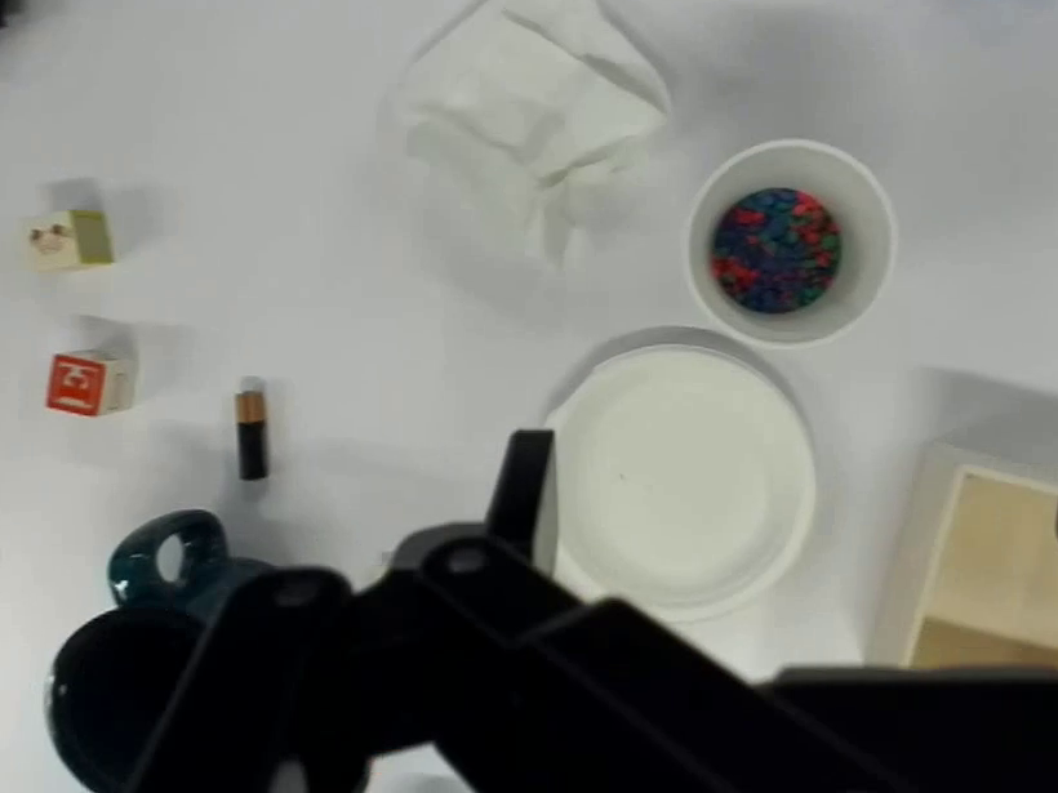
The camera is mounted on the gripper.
<question>If a detector's box for the cup landed squarely on the mug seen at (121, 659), is the box displaced to the left or right of where it belongs?
Options: left | right</question>
<answer>left</answer>
<question>If the image were rotated 90 degrees counterclockwise, would the mug be below or above the cup?
Options: above | below</question>
<answer>below</answer>
